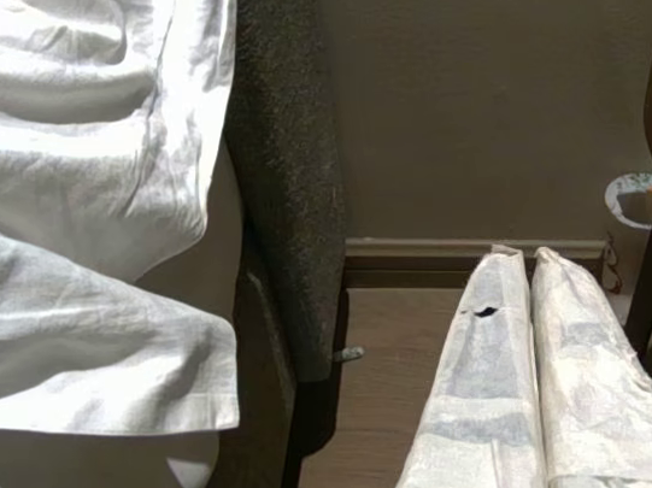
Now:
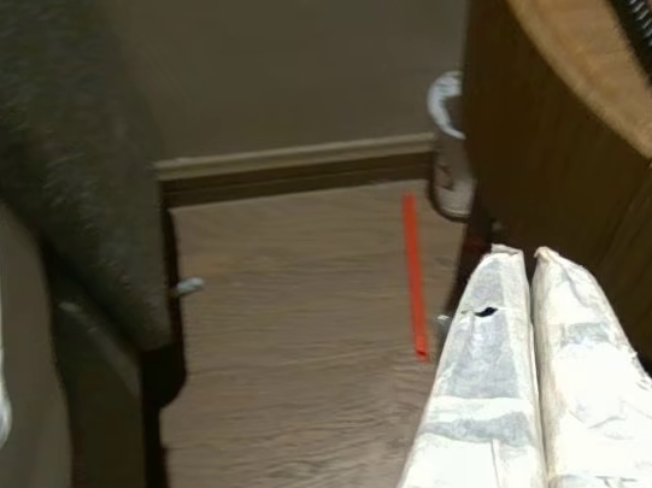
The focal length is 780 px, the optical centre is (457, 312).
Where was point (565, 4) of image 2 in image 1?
out of view
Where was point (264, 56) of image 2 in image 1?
[458, 139]
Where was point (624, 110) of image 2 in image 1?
out of view
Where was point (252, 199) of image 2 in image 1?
[423, 288]
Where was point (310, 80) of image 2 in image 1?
[495, 169]
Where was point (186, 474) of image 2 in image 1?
out of view
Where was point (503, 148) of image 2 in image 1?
out of view
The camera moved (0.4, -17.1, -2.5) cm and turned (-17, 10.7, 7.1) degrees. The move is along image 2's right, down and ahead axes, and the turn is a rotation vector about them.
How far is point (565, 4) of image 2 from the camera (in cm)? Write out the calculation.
Match in image 1: out of view, so can't triangulate
Estimated depth ≈ 36.4 cm
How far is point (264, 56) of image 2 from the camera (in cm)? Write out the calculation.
Match in image 1: (458, 139)
Lens distortion: small
With the camera's turn undone = (458, 139) rotated by (17, -10.7, -7.1) degrees = (260, -125)
Shift in y = -125 - 56 = -181 px
Pixels from centre = -125 - 312 = -437 px
Depth = (focal length · move down - pixels from centre · move ahead) / shift = (780 · (-17.1) - (-437) · (-2.5)) / (-181) = (-13338 - 1092.5) / (-181) = -14430.5 / (-181) = 79.7 cm
